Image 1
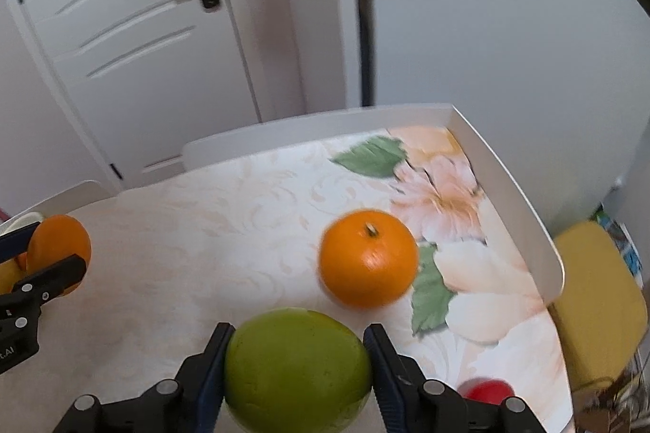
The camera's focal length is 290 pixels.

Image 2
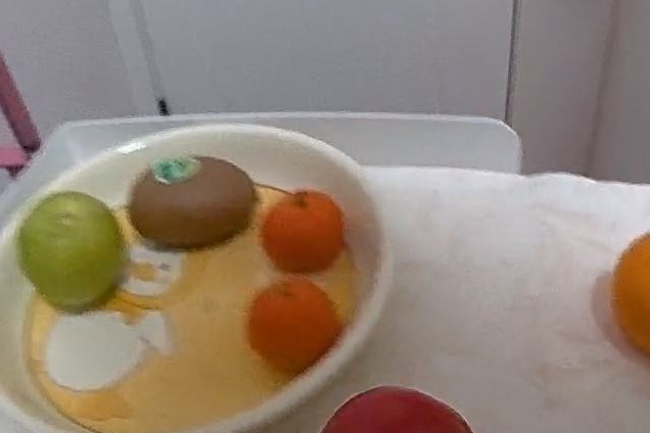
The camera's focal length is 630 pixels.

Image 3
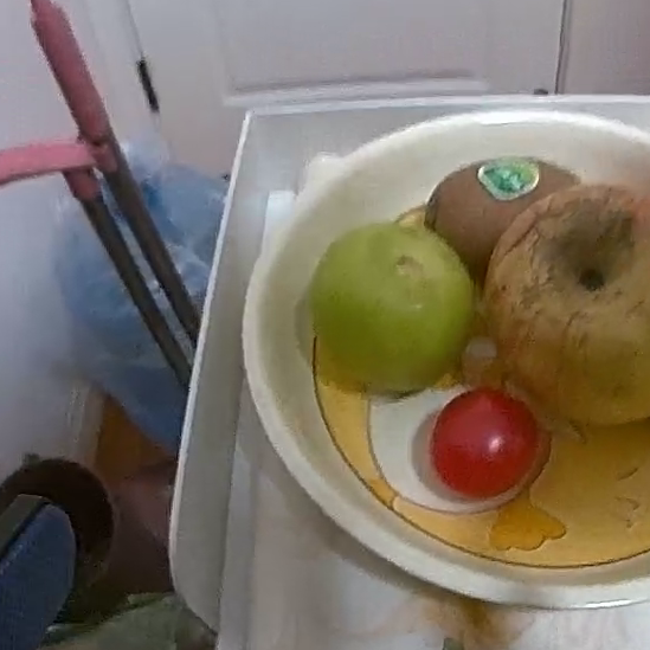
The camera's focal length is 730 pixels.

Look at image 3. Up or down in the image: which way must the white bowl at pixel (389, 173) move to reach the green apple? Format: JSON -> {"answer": "down"}
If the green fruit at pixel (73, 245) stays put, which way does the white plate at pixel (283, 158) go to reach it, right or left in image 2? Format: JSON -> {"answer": "left"}
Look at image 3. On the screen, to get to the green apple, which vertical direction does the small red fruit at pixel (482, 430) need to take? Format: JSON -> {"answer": "up"}
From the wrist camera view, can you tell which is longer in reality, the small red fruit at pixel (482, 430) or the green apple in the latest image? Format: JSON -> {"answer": "green apple"}
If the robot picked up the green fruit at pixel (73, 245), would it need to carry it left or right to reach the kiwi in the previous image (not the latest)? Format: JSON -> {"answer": "right"}
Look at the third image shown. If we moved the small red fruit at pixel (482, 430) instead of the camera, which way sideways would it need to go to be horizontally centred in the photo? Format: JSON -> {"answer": "left"}
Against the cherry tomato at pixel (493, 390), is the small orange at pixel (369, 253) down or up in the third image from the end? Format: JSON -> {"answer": "up"}
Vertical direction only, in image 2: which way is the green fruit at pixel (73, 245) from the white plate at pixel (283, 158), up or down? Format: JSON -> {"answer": "down"}
